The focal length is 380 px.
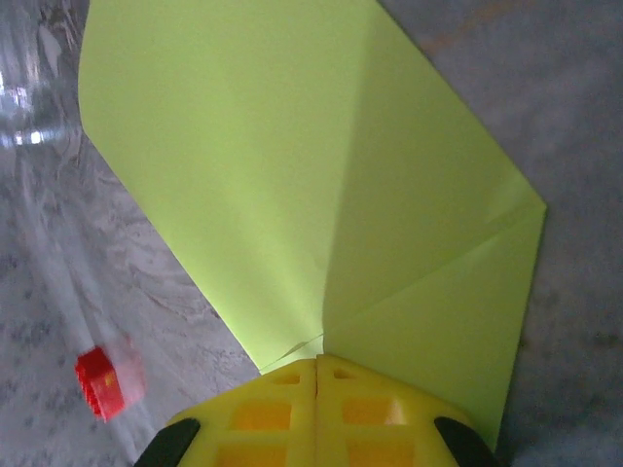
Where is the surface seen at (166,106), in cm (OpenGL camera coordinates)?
(-3.7, 3.2, -9.5)

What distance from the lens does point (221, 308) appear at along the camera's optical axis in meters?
0.119

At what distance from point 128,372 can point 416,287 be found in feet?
0.939

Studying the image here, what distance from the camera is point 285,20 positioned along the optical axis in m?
0.062

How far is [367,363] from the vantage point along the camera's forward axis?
0.080 m

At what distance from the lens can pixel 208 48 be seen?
7.6 centimetres

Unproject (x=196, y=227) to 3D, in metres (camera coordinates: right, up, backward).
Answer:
(-0.034, 0.002, -0.110)

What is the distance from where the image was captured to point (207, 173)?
9.4 centimetres

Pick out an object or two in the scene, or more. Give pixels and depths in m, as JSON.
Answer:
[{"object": "paper plane", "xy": [263, 175], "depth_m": 0.080}]

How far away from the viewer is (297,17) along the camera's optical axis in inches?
2.36

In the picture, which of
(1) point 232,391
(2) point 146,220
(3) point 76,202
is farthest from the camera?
(3) point 76,202

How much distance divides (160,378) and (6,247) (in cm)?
52.9

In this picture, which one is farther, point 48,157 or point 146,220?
point 48,157

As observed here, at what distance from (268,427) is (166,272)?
94 millimetres

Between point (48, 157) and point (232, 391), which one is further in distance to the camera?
point (48, 157)

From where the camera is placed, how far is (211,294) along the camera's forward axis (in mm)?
120

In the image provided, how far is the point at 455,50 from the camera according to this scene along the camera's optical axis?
1.89 inches

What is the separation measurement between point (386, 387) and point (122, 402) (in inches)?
14.10
